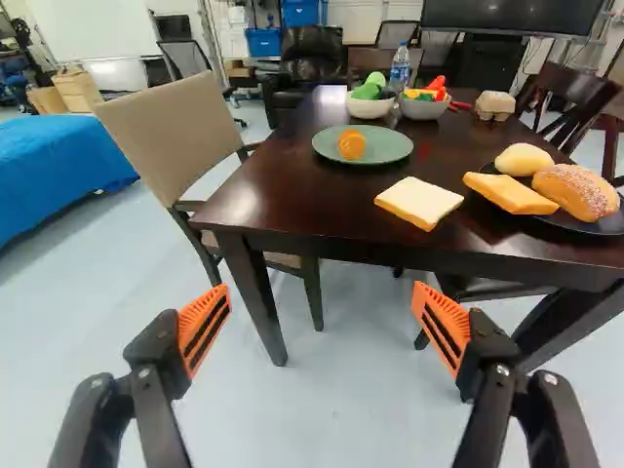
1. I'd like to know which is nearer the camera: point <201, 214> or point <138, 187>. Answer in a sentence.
That's point <201, 214>.
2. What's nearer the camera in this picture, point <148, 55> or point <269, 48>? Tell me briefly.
Point <269, 48>, by the look of it.
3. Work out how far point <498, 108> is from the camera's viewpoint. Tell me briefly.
Roughly 718 mm.
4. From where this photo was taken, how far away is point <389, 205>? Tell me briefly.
391 mm, roughly.
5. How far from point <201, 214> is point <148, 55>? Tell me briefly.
Roughly 5105 mm.
